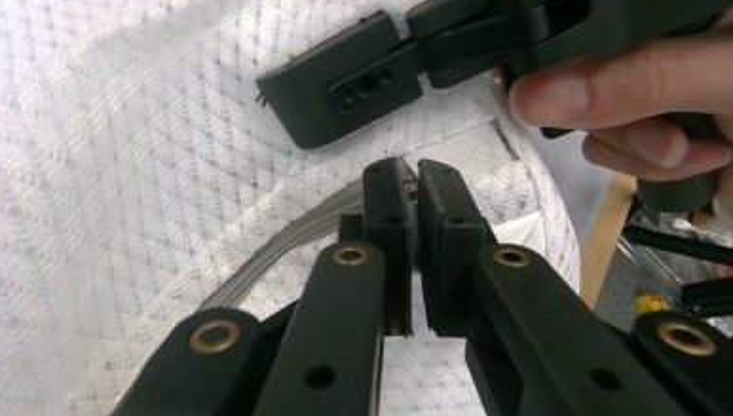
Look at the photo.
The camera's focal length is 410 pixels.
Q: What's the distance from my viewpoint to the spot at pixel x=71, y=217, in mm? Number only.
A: 120
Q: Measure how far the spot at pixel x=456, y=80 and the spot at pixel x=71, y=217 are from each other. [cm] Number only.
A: 11.5
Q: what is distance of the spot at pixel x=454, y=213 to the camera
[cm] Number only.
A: 8.3
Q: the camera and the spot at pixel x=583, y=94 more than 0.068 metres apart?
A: yes
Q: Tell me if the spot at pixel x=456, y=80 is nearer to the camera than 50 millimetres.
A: no
